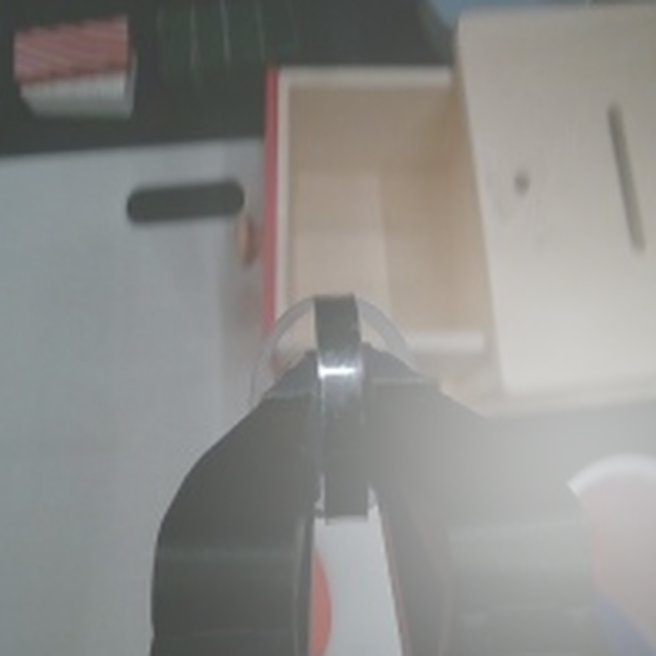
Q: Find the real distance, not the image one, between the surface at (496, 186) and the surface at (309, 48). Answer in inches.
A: Roughly 7.8 inches in a straight line.
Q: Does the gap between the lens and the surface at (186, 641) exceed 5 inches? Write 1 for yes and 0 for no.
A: 0
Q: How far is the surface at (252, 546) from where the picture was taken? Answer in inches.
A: About 2.8 inches.
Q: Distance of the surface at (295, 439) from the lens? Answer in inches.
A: It's 3.7 inches away.
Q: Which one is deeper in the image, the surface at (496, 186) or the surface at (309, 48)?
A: The surface at (309, 48), it's more distant.
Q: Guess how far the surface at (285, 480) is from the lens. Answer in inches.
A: Depth: 3.3 inches.
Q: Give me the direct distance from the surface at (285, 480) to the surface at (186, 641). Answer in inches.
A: Best guess: 0.9 inches.
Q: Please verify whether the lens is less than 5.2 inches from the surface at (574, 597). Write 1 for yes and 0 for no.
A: 1
